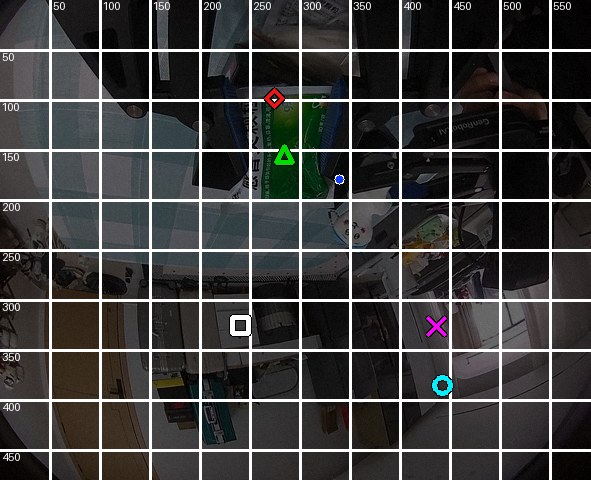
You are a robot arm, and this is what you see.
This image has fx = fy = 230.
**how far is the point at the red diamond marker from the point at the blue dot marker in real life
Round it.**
0.2 m.

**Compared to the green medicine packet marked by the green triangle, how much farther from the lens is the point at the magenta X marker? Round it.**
2.6 m.

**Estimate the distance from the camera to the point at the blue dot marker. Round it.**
0.3 m.

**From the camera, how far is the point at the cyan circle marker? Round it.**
2.2 m.

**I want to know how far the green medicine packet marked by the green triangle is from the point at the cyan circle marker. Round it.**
4.2 m.

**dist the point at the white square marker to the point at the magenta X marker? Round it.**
3.0 m.

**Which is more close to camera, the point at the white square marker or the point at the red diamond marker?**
The point at the red diamond marker.

